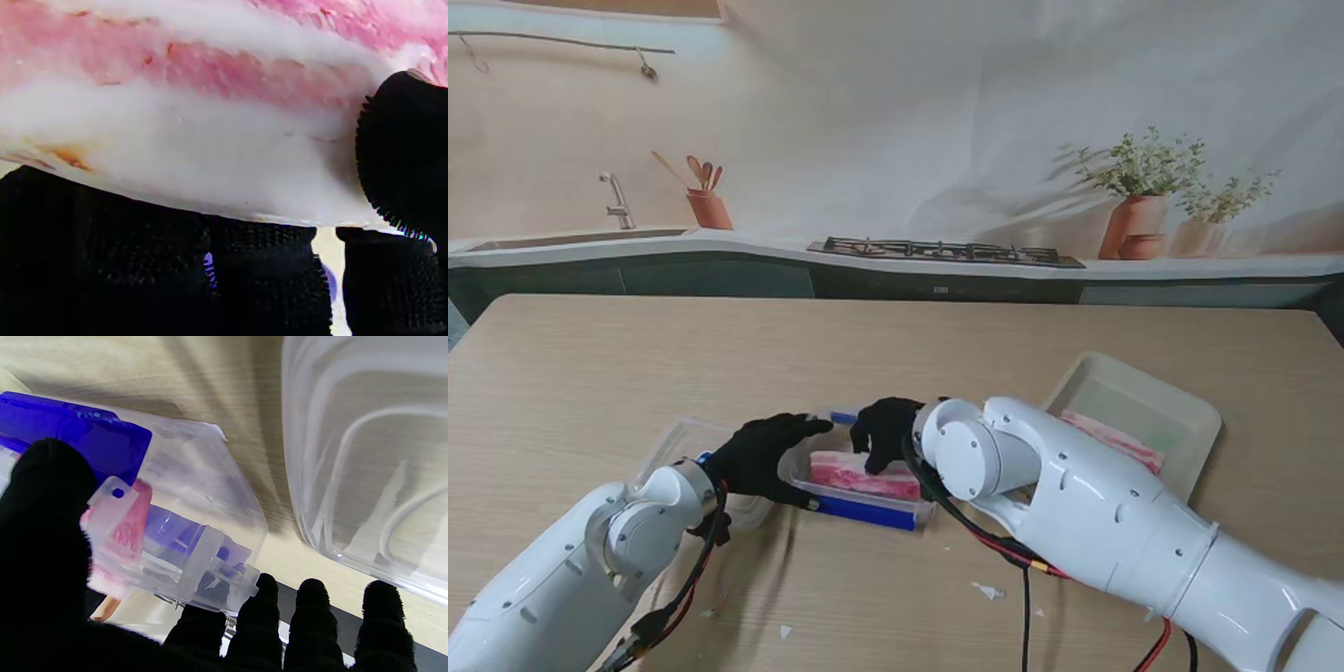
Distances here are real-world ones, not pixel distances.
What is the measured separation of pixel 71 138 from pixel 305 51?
0.137 feet

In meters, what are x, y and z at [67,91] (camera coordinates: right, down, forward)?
(-0.023, -0.012, 0.090)

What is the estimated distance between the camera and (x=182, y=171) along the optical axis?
9.6 centimetres

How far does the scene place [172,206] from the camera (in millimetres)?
98

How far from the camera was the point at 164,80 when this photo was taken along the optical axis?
0.302 feet

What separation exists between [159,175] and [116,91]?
1.5 centimetres

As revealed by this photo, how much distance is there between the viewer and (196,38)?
0.092 m

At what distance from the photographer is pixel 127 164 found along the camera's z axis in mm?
93

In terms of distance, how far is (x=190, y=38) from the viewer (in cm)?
9.2

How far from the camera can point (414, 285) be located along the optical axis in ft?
0.360

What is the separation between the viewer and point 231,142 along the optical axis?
0.097 m

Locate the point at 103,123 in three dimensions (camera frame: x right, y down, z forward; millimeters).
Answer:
(-18, -7, 91)

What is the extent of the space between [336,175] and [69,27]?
52mm

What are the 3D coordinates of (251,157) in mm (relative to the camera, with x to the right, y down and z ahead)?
(5, -2, 98)

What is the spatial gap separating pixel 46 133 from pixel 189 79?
0.023 meters

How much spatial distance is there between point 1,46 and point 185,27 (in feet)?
0.087

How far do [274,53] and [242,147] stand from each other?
17 millimetres

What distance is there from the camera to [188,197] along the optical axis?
0.097m
